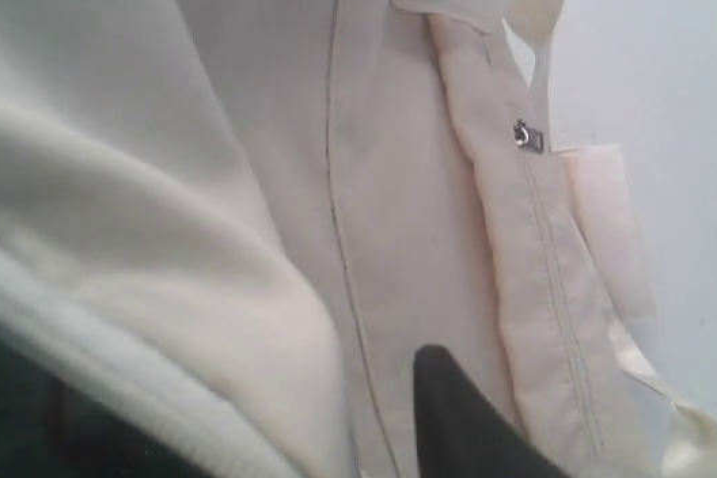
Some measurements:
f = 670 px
1. how much to nudge the hand left or right for the zip slider @ column 530, row 140
a: left by 6.9 centimetres
b: right by 6.9 centimetres
b
